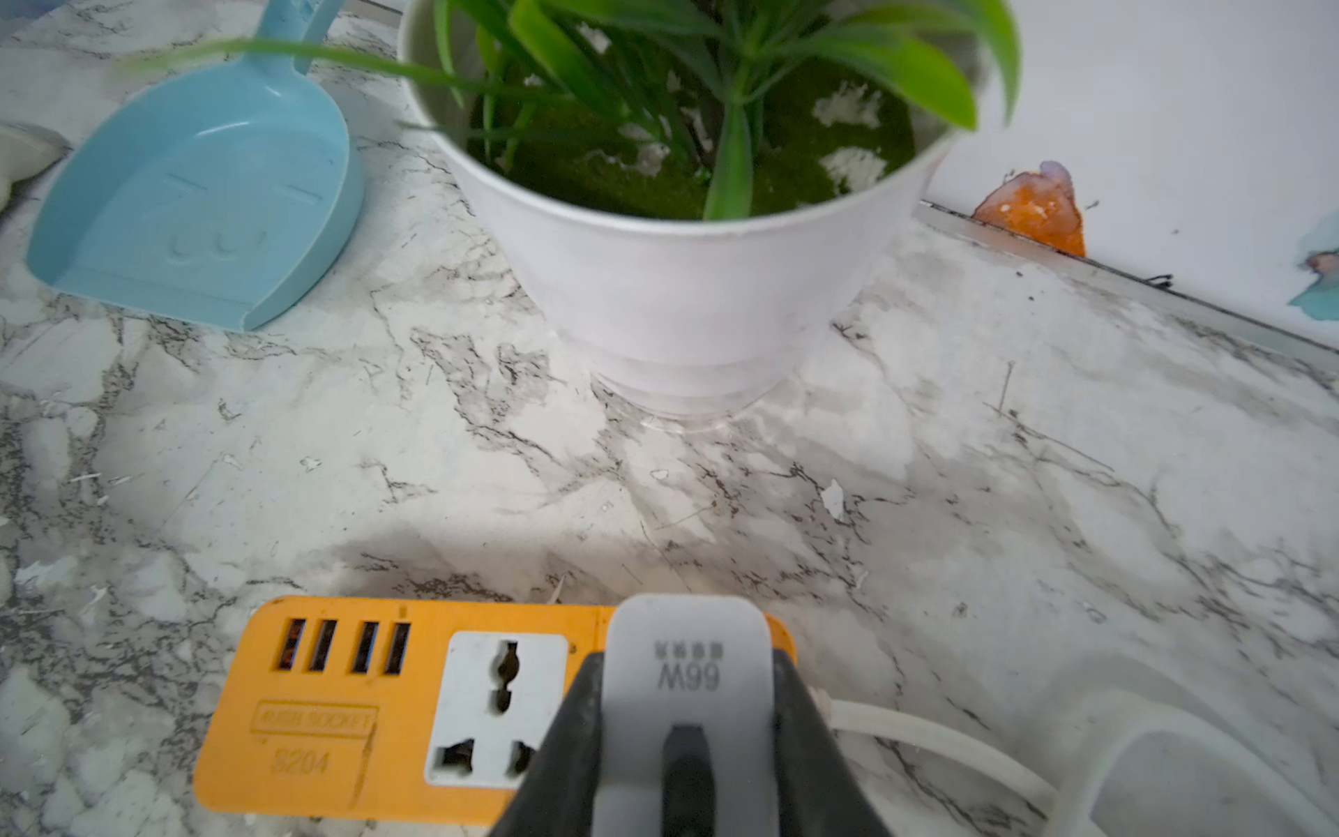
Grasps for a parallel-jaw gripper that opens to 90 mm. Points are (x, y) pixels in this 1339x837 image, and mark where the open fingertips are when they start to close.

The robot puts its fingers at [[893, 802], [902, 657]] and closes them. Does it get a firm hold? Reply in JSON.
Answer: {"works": true}

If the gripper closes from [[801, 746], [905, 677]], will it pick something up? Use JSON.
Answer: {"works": false, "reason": "slips"}

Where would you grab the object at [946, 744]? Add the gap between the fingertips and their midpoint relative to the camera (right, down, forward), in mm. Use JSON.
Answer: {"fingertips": [[918, 797], [928, 678]], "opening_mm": 31, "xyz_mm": [77, 91, 144]}

